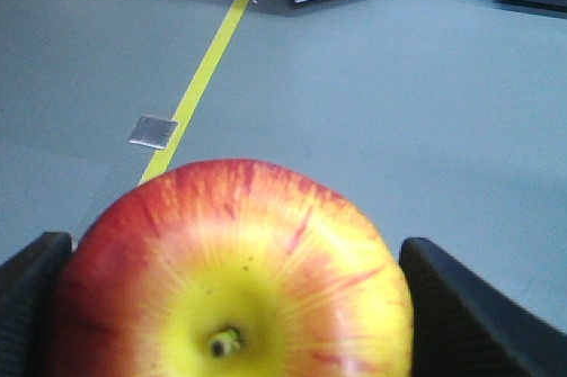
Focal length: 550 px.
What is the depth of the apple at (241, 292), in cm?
10.4
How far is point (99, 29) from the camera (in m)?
2.003
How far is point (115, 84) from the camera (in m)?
1.799
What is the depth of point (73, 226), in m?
1.445
